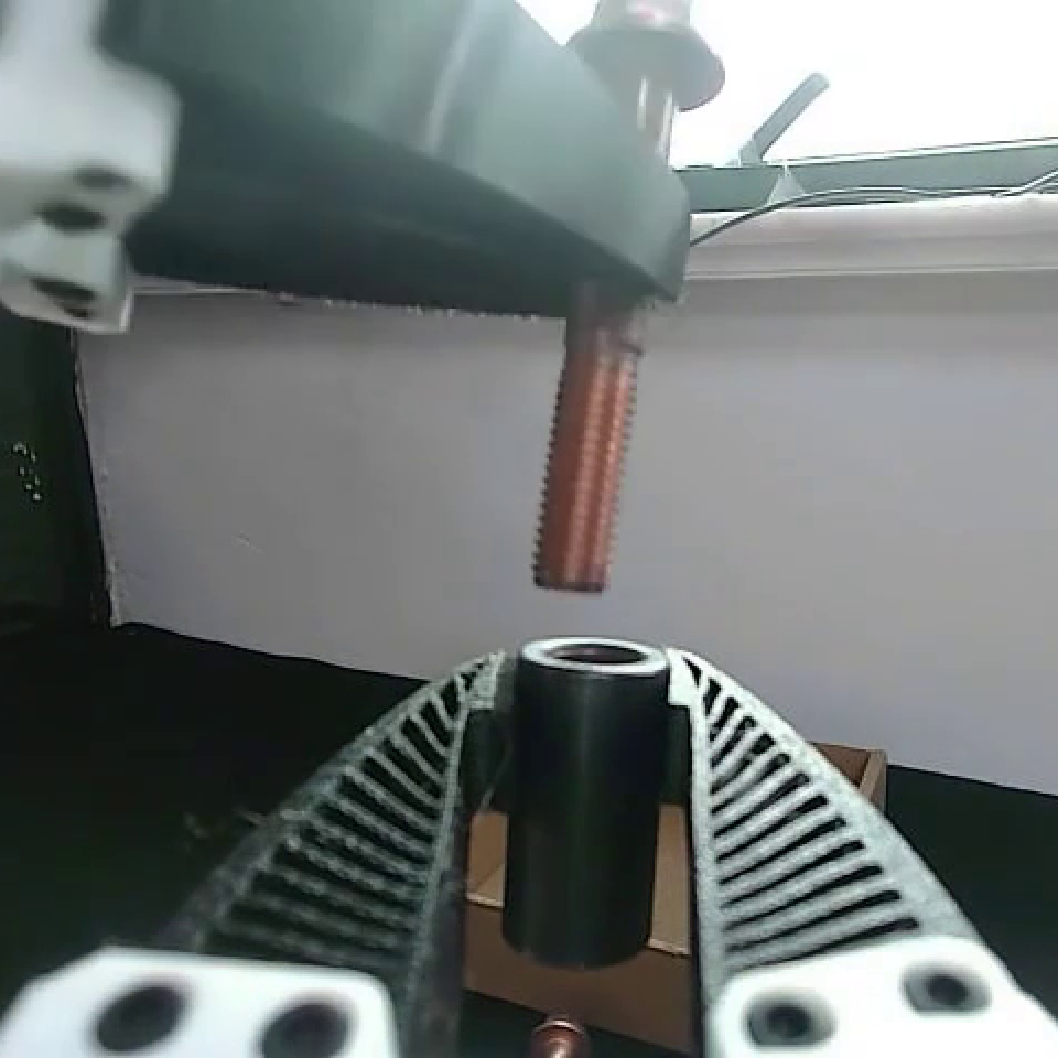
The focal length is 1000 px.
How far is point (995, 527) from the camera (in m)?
0.47
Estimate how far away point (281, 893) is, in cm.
8.9
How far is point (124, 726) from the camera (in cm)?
61.1
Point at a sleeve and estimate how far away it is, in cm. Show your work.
Location: (585, 805)
Edges: (560, 967), (600, 639)
Apparent span = sqrt((600 - 560)^2 + (967 - 639)^2) = 330 px
Actual span: about 4.0 cm
Depth = focal length * actual span / apparent span = 1000 * 4.0 / 330 = 12.1 cm
